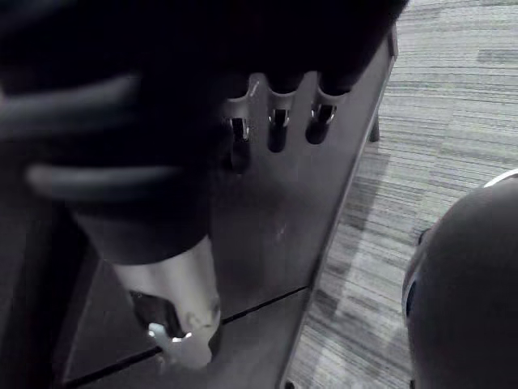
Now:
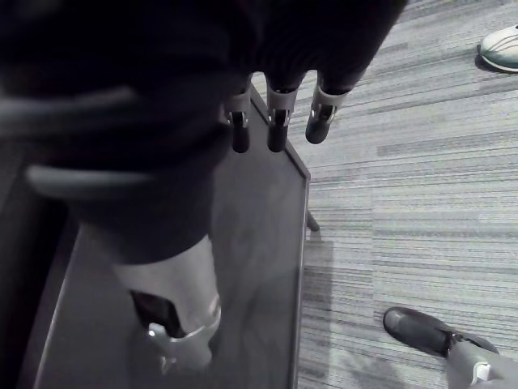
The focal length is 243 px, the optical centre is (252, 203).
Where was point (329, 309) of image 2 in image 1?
[366, 219]
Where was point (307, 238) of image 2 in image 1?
[362, 148]
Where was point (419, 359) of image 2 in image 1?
hidden
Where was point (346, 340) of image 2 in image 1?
[375, 248]
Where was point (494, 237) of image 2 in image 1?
out of view
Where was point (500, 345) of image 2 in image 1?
out of view
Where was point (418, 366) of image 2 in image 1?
hidden
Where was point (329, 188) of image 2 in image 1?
[404, 95]
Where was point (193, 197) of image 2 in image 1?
on the gripper
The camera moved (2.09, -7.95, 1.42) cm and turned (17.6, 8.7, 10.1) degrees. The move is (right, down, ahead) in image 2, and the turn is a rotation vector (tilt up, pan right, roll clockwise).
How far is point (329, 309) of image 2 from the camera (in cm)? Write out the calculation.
Same point in image 1: (366, 219)
Lens distortion: small
Corrected for the turn = (366, 219) rotated by (-17.6, -8.7, -10.1) degrees = (336, 277)
Disparity in y = 277 - 309 = -32 px
Pixels from centre = 277 - 203 = 74 px
Depth = (focal length · move down - pixels from centre · move ahead) / disparity = (243 · (-7.95) - 74 · 1.42) / (-32) = (-1931.85 - 105.08) / (-32) = -2036.93 / (-32) = 63.7 cm
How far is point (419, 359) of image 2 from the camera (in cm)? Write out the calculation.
Same point in image 1: hidden, so can't triangulate
Depth by eye ≈ 51.6 cm
